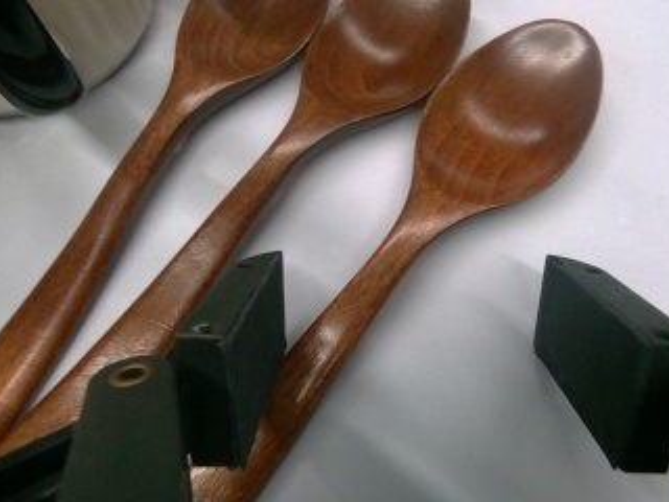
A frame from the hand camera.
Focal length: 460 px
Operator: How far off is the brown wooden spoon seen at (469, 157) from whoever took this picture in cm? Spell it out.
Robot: twelve centimetres
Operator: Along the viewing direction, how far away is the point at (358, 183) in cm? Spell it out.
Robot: thirteen centimetres
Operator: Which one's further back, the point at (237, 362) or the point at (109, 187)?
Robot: the point at (109, 187)
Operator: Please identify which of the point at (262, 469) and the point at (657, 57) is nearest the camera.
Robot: the point at (262, 469)
